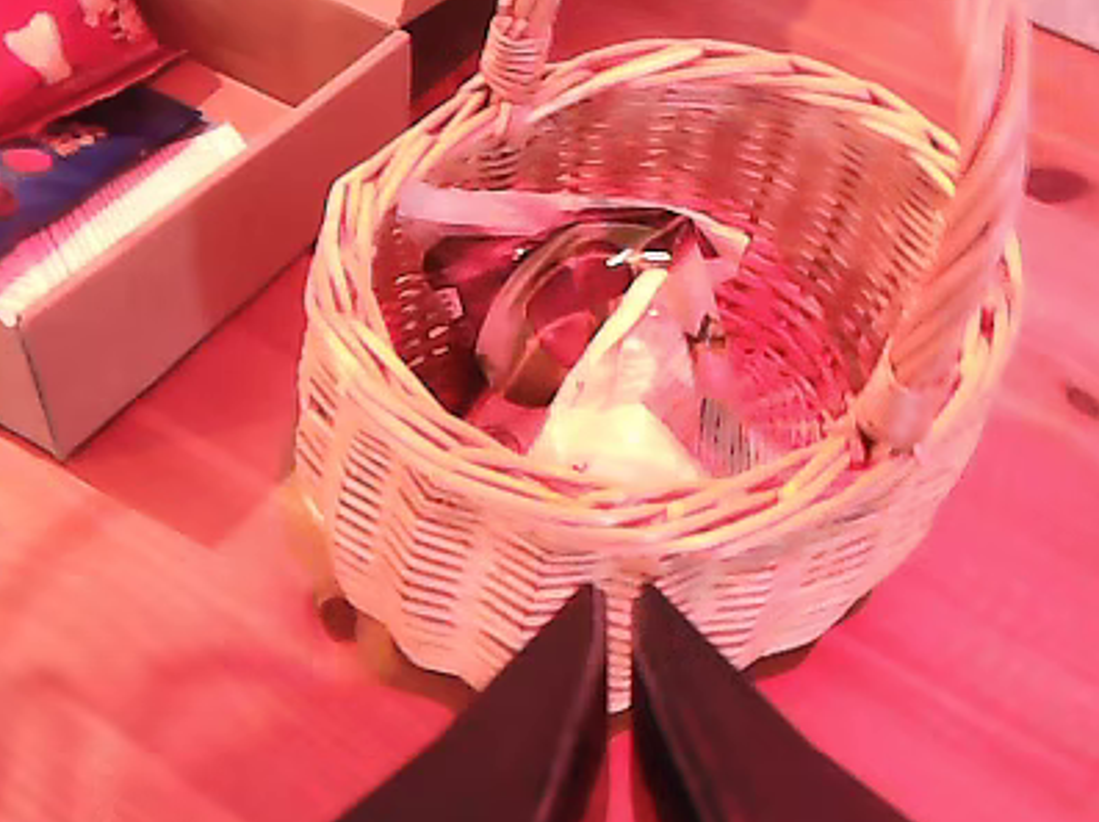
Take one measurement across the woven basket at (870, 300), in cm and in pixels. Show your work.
Real size ≈ 18.2 cm
Opposite edges: (471, 82), (986, 412)
Size in the image = √((986 - 471)² + (412 - 82)²) = 612 px
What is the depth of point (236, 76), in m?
0.566
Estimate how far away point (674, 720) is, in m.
0.099
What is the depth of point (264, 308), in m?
0.483
